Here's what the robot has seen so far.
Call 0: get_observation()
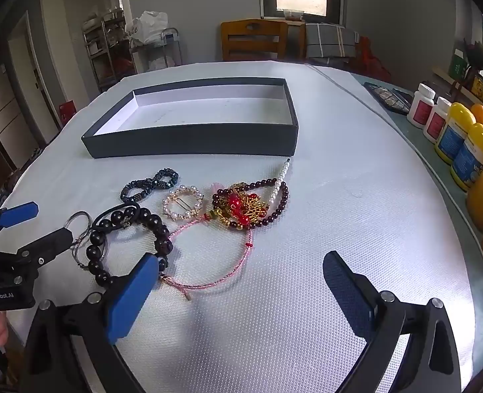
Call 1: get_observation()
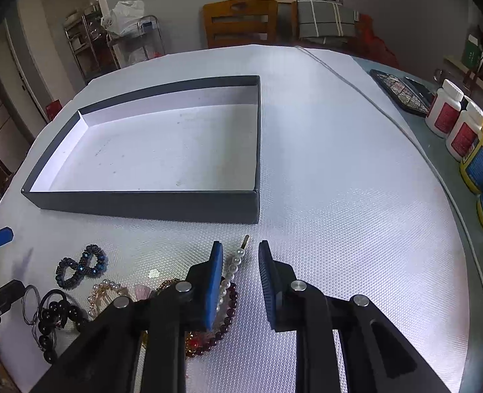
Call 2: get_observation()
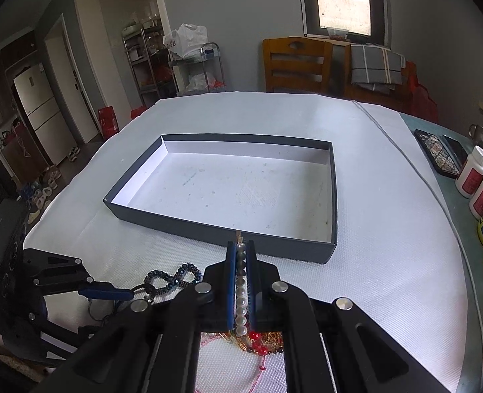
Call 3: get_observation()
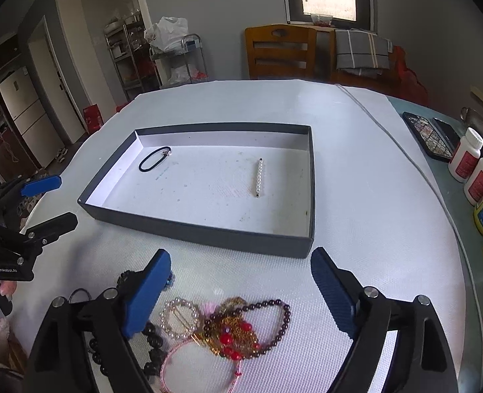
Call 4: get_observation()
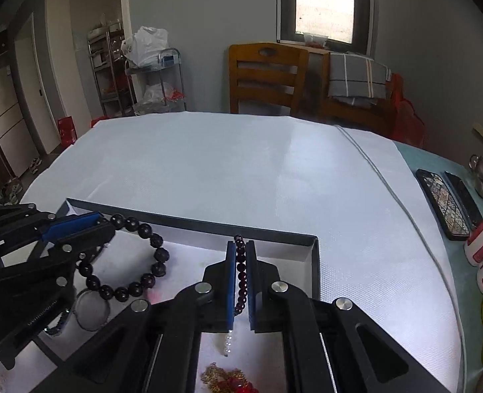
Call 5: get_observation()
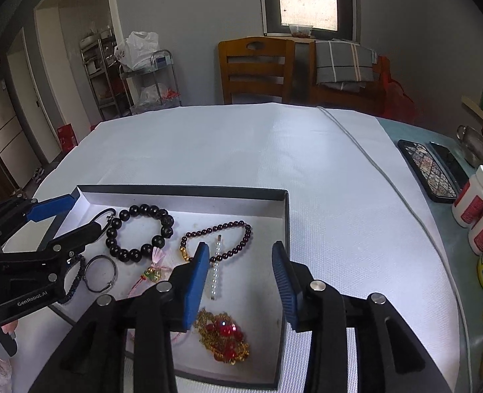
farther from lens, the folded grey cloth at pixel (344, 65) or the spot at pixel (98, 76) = spot at pixel (98, 76)
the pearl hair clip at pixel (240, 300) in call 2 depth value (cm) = 8.8
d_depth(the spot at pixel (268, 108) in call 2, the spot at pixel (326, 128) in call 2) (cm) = 9.7
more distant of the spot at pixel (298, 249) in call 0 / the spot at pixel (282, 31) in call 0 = spot at pixel (282, 31) in call 0
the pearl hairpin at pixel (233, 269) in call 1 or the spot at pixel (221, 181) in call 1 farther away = spot at pixel (221, 181) in call 1
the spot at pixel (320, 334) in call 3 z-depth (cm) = 13.1
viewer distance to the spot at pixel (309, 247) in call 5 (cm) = 19.2
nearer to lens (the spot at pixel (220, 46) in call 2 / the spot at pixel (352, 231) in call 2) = spot at pixel (352, 231) in call 2
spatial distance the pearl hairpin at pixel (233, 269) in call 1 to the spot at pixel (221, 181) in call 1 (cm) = 7.5
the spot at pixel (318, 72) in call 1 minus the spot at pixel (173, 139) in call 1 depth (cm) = 9.4
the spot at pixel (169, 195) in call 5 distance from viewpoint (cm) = 21.8
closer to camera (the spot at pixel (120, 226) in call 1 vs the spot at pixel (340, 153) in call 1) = spot at pixel (120, 226) in call 1
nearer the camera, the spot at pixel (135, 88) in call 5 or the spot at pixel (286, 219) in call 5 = spot at pixel (286, 219) in call 5
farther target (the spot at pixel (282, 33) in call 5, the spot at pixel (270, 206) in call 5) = spot at pixel (282, 33) in call 5
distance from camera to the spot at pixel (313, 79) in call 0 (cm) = 41.8
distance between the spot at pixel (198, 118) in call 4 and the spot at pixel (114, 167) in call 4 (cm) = 20.8
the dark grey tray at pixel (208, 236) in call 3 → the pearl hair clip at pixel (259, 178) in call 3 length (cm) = 9.7
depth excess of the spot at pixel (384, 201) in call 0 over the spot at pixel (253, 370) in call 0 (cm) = 8.3
